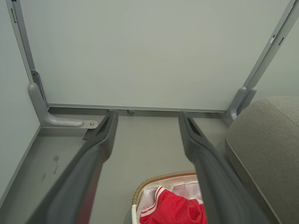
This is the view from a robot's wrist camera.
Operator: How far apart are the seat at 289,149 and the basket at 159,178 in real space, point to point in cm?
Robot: 35.6
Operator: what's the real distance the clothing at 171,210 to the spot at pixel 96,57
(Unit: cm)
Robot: 54.8
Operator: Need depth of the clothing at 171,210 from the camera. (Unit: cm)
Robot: 35.7
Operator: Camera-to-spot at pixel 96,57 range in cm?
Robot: 56.5
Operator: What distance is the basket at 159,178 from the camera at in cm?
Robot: 41.0
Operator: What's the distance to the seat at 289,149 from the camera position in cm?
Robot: 40.3
